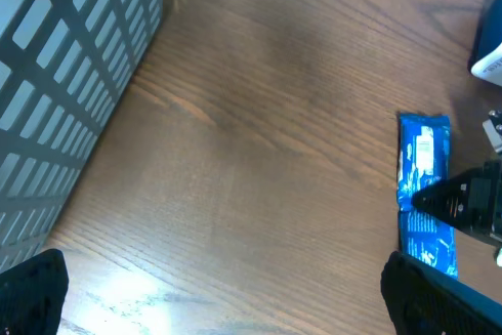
<question>Does the blue Oreo cookie pack at column 426, row 234 lie closer than 80 cm to the tips of the claw?
(A) Yes (B) No</question>
<answer>A</answer>
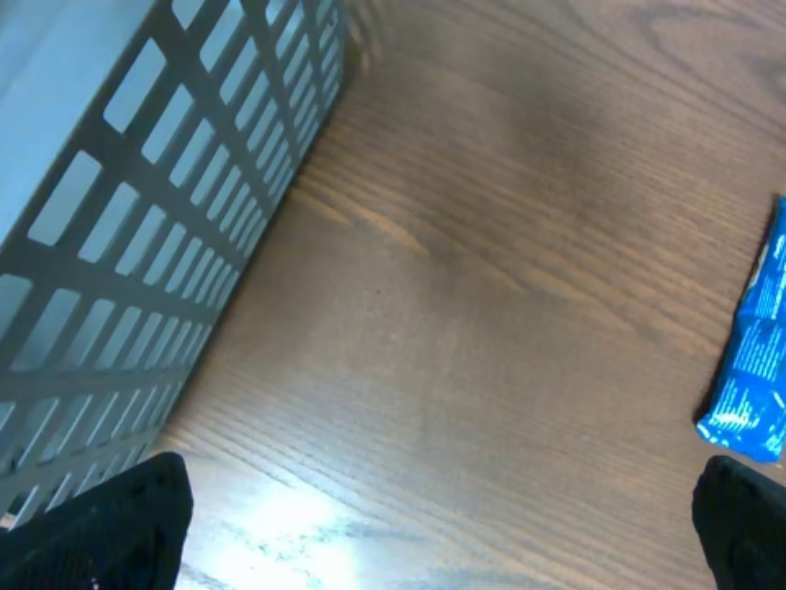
<question>Does the blue packet at column 742, row 425 lie closer than 50 cm to the tips of the claw?
(A) No (B) Yes</question>
<answer>B</answer>
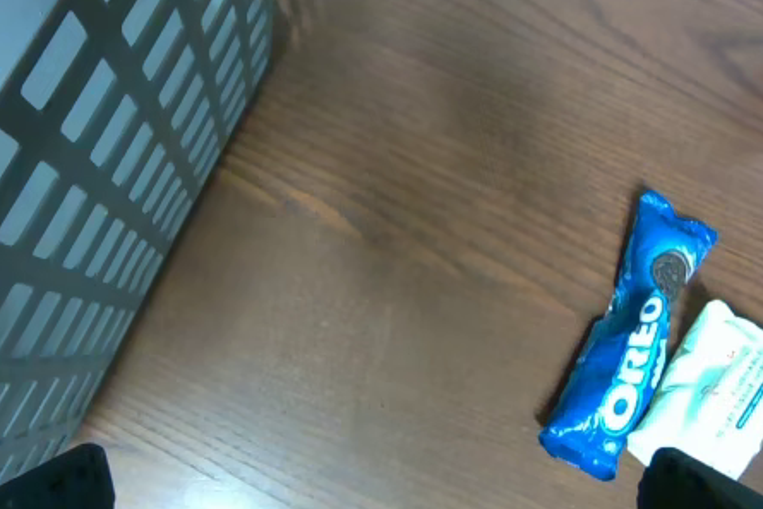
<question>Does the blue packet at column 621, row 362 lie closer than 67 cm to the tips of the claw?
(A) No (B) Yes</question>
<answer>B</answer>
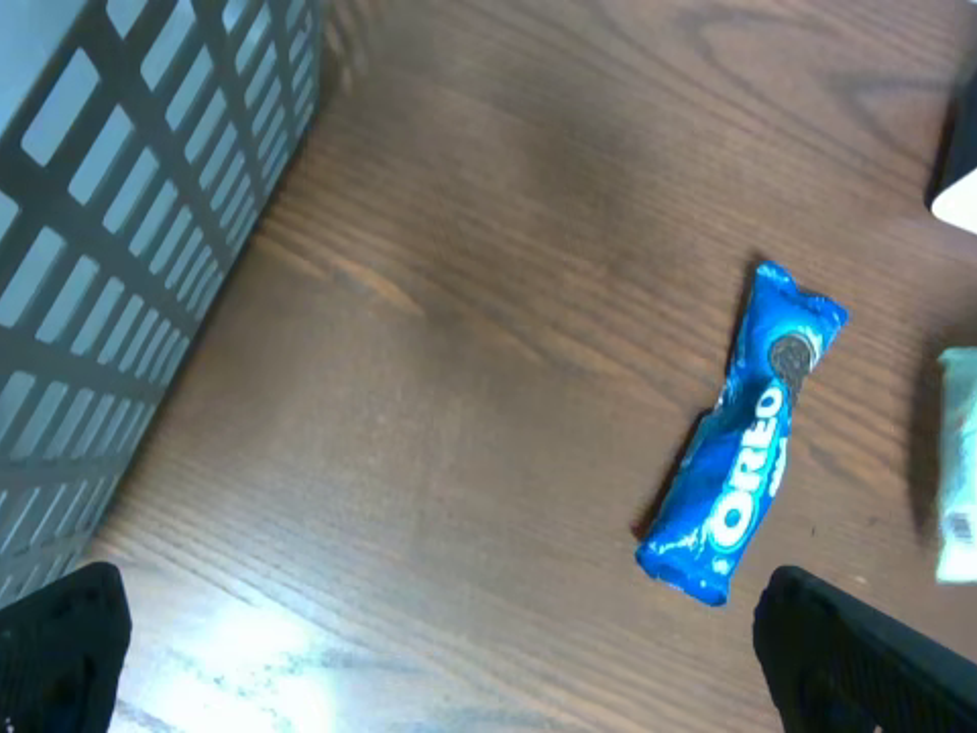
<question>Does the blue packet at column 733, row 461 lie closer than 10 cm to the tips of the claw?
(A) No (B) Yes</question>
<answer>A</answer>
